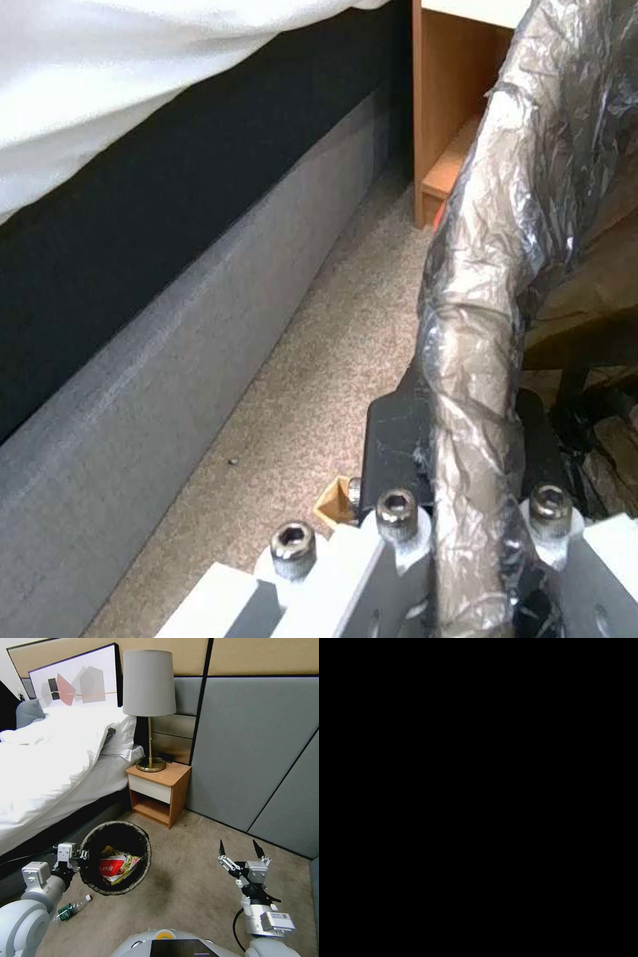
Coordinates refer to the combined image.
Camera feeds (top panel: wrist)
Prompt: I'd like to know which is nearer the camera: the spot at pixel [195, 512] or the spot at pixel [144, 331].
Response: It looks like the spot at pixel [144, 331] is nearer.

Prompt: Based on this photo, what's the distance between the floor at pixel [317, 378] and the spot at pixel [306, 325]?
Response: About 3.3 inches.

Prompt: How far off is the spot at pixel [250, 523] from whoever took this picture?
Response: About 25.3 inches from the camera.

